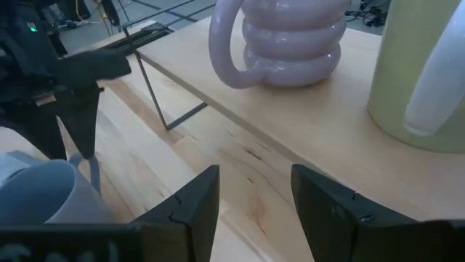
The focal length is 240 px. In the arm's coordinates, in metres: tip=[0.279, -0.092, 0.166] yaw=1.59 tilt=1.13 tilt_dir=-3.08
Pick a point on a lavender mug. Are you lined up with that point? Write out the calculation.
Lavender mug: pixel (282, 36)
Where the gripper would land if it went straight down: (257, 214)
Offset right in the image: about 0.028 m
Offset up in the image: about 0.117 m
Image right, in the arm's axes = (cos(yaw), sin(yaw)) = (cos(1.59), sin(1.59)) = (-0.019, 1.000)
Image up, in the arm's axes = (-sin(yaw), cos(yaw)) = (-1.000, -0.019)
Move = offset right * image right + offset up * image up = 0.028 * (-0.019, 1.000) + 0.117 * (-1.000, -0.019) = (-0.118, 0.026) m
Goal = tip + move = (0.279, -0.092) + (-0.118, 0.026) = (0.161, -0.066) m
Length of the move = sqrt((-0.118)^2 + 0.026^2) = 0.121 m
Lined up (within 0.02 m)? 0.121 >= 0.02, so no
